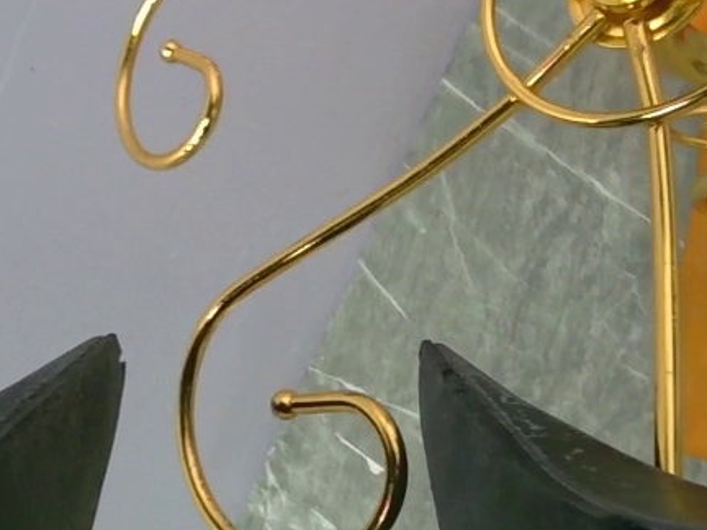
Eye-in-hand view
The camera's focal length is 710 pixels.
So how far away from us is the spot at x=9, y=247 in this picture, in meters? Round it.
~0.36 m

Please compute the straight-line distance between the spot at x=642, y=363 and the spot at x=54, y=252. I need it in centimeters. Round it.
~34 cm

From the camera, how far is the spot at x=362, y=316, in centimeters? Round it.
~54 cm

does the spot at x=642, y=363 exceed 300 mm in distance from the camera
yes

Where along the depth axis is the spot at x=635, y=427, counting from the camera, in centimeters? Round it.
~41 cm

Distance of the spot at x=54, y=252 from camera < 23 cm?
no

